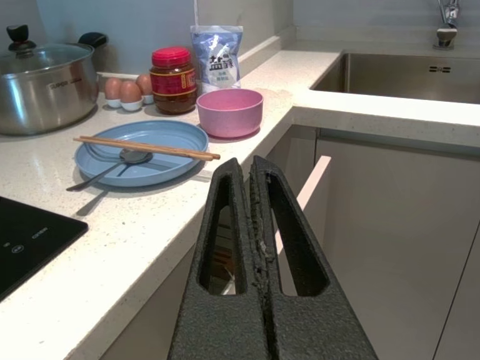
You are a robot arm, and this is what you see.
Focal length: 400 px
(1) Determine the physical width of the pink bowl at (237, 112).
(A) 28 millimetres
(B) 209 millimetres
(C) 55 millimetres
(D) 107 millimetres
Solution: D
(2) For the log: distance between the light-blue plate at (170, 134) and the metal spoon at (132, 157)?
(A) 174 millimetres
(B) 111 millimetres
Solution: B
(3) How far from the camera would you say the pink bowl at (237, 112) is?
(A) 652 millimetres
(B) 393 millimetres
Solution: A
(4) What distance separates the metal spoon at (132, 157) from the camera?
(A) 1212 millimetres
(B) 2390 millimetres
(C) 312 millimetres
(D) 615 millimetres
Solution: D
